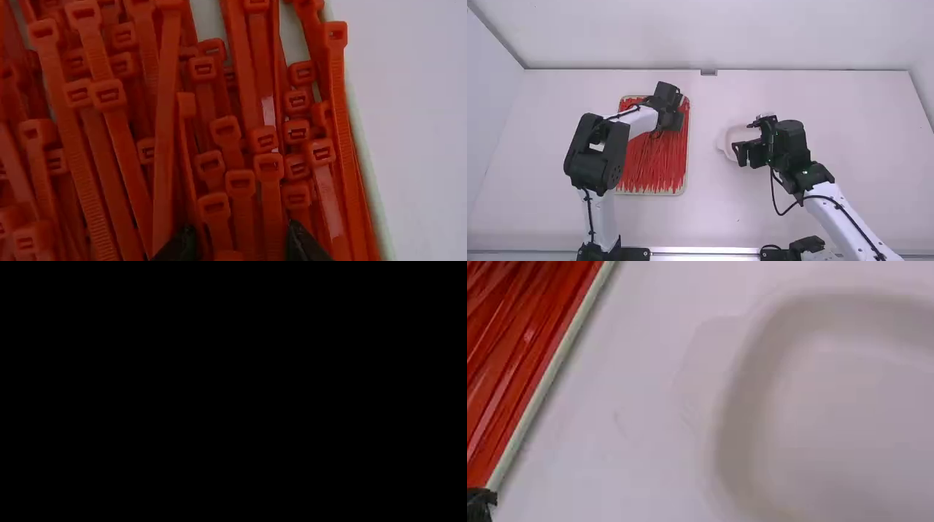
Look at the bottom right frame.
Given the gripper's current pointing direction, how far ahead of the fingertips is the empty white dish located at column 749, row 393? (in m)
0.150
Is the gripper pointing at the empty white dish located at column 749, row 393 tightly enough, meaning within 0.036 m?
No.
